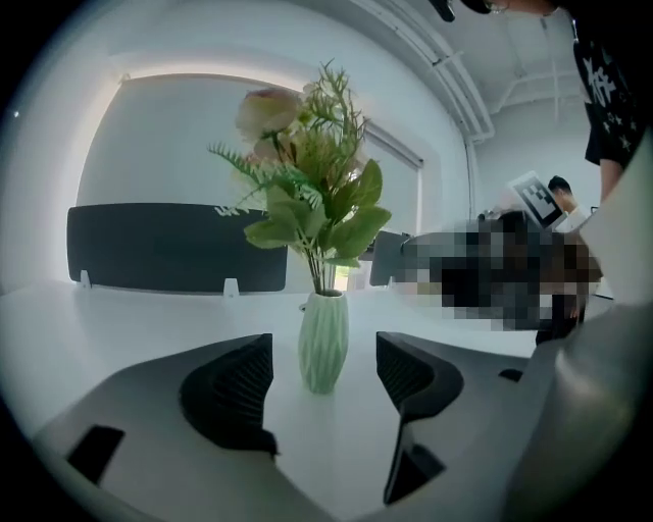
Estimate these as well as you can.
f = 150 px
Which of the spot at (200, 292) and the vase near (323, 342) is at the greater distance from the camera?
The spot at (200, 292).

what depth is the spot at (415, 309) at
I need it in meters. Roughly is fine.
Approx. 0.43 m.

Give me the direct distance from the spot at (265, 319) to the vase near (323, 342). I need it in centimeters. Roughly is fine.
Approx. 22 cm.

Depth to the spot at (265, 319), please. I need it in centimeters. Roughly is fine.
Approx. 31 cm.

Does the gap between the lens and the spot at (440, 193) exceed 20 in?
Yes.

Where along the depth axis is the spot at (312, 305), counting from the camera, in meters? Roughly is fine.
Approx. 0.15 m.

